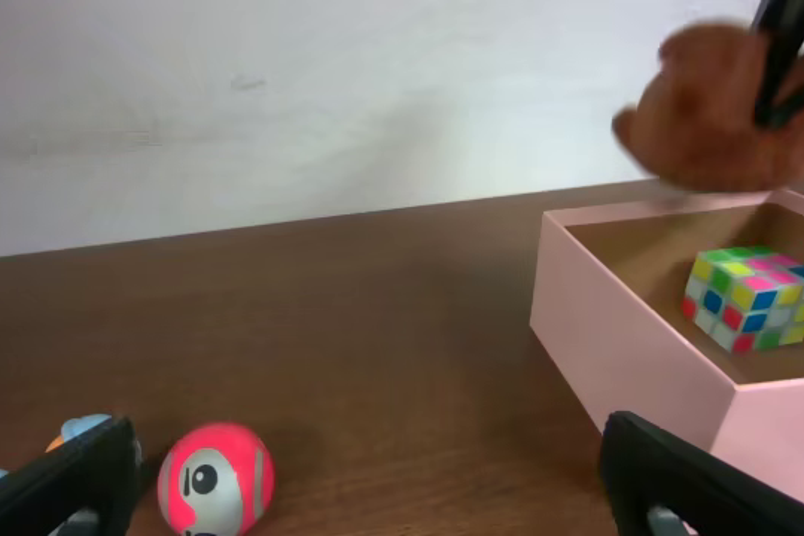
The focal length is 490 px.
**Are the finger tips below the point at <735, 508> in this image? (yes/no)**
no

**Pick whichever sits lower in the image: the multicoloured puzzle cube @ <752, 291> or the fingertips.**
the fingertips

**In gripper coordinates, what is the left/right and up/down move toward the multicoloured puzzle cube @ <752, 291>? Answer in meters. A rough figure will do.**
right 0.25 meters, down 0.08 meters

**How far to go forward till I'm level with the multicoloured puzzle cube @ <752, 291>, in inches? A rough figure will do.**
8 inches

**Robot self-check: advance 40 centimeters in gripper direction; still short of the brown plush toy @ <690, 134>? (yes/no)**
no

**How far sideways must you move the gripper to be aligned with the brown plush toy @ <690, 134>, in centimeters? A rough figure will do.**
right 19 centimeters

